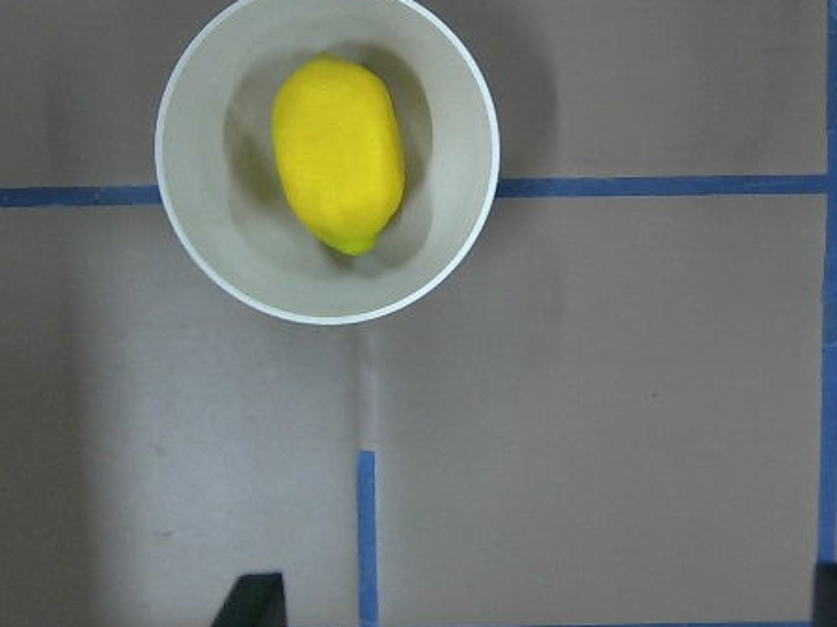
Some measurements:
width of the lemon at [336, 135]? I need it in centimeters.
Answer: 5.7
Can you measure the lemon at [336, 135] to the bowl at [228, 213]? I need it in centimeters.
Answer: 7.1
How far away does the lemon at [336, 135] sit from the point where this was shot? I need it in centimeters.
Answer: 39.2
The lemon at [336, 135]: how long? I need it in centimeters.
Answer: 9.4
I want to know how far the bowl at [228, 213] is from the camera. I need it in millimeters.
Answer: 419
